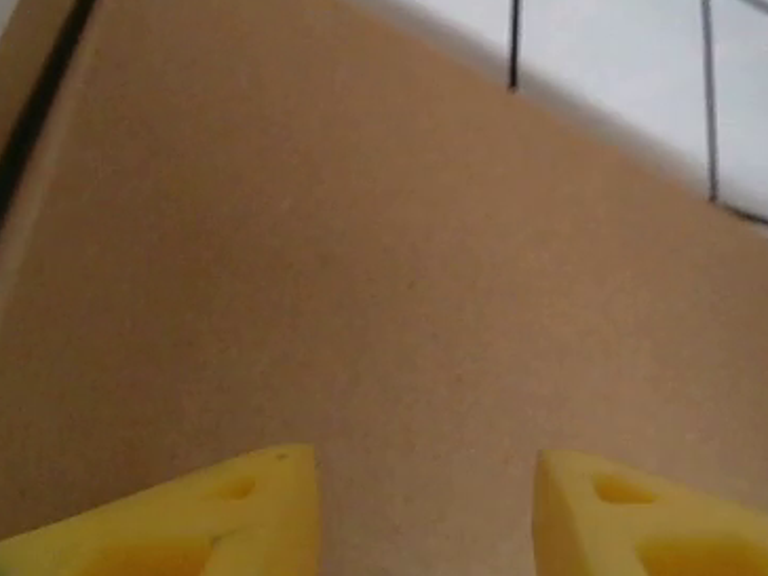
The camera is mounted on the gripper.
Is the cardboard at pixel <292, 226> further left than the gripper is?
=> Yes.
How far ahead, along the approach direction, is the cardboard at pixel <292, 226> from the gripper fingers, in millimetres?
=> 86 mm.
